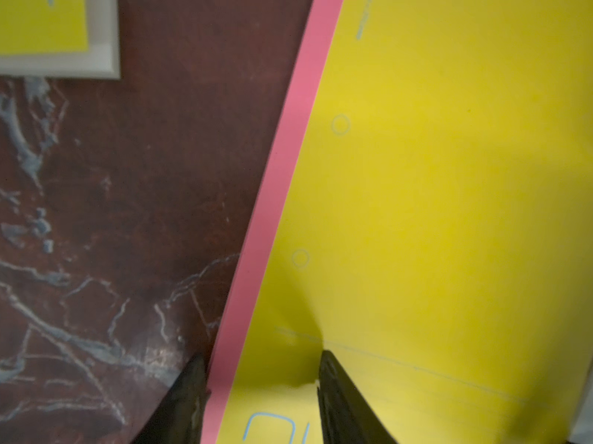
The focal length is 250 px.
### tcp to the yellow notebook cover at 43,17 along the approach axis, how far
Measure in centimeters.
2.5 cm

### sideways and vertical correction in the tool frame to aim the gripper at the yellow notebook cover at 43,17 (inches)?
2.4 in left, then 4.1 in up

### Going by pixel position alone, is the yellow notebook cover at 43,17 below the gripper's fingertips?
no

